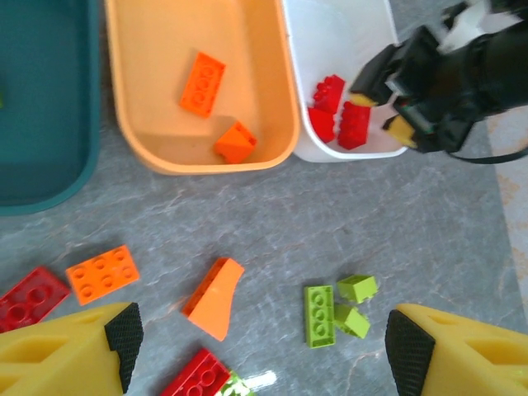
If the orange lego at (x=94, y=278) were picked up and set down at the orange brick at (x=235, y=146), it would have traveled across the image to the right.
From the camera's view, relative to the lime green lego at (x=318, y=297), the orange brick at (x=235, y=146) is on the left.
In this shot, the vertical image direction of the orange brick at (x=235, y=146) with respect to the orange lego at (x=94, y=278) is up.
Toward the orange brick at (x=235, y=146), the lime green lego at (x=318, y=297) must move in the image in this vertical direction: up.
